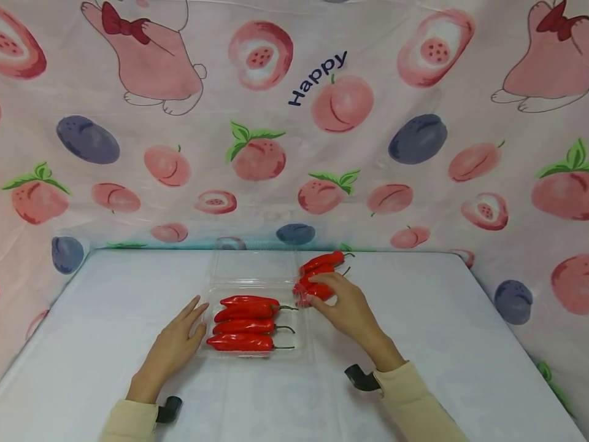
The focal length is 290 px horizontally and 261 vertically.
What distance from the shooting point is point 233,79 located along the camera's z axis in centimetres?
44.6

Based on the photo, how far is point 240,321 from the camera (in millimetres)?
590

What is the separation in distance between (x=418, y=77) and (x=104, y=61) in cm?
46.7

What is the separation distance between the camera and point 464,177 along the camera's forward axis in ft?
2.115

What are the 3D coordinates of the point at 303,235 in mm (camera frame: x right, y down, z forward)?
(23, 42, 783)

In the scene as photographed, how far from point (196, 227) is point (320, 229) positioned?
315 mm

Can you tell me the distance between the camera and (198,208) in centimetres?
65.2

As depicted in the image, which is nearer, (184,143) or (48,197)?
(184,143)

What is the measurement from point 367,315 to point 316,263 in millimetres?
276

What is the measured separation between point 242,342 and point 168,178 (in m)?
0.388

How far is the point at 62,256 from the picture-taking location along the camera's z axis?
2.120ft

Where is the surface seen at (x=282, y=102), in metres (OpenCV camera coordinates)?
(-0.021, -0.216, 0.483)

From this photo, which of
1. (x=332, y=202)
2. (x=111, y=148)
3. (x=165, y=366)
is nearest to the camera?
(x=165, y=366)

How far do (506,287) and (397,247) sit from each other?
239 millimetres

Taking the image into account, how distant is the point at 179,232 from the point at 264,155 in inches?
13.60

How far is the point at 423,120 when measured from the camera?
1.778 ft

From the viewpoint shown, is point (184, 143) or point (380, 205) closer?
point (184, 143)

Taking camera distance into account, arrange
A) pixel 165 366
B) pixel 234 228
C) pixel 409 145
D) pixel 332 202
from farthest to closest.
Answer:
pixel 234 228 > pixel 332 202 > pixel 409 145 > pixel 165 366

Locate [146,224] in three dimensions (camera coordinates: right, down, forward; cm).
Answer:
(-36.0, 1.0, 68.4)

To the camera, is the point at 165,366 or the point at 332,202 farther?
the point at 332,202

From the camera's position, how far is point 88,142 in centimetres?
50.2

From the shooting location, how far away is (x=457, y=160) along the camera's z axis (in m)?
0.613

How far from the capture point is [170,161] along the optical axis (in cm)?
54.6
